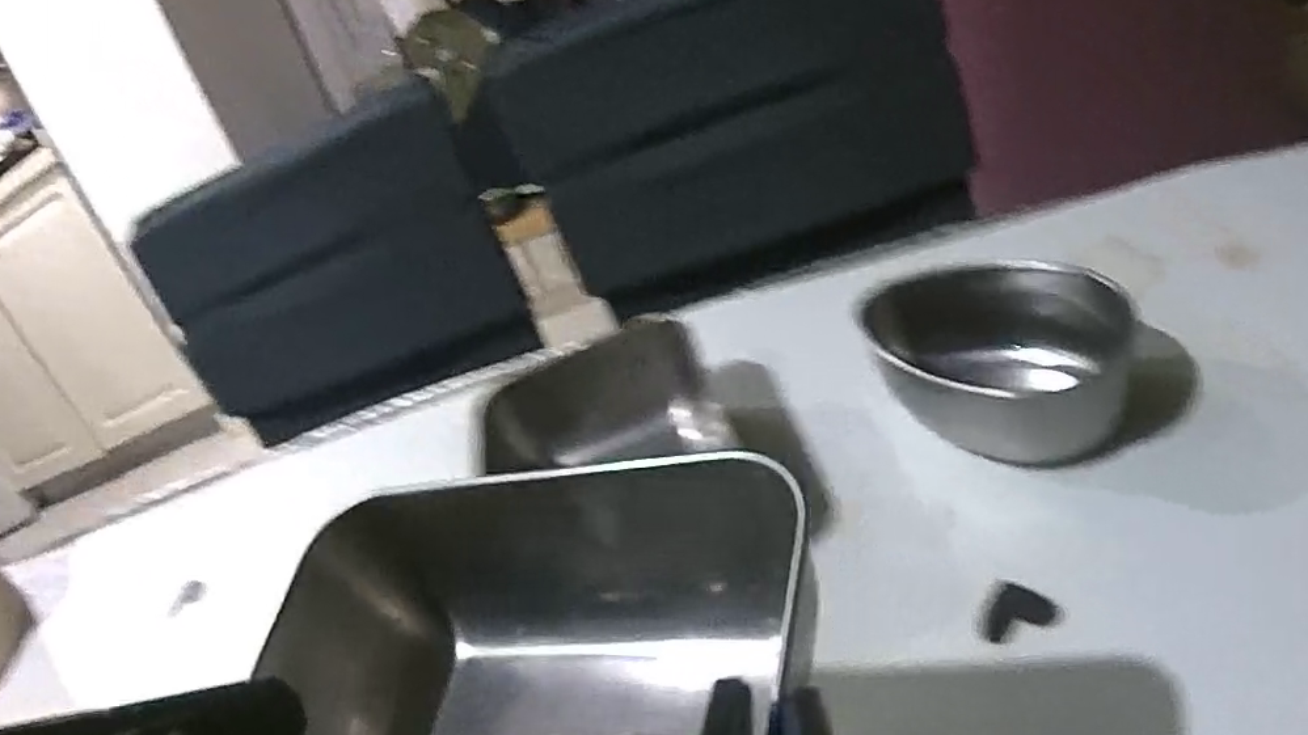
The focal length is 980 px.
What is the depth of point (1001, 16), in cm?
150.3
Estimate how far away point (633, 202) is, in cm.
82.7
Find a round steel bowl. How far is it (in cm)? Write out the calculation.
Position in the image: (1013, 360)
Edges: (878, 363), (1129, 363)
Size in pixels = 1129 − 878 = 251 px
Real size ≈ 9.6 cm
Depth = focal length × real size ÷ size in pixels = 980 × 9.6 ÷ 251 = 37.5 cm
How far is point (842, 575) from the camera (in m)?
0.362
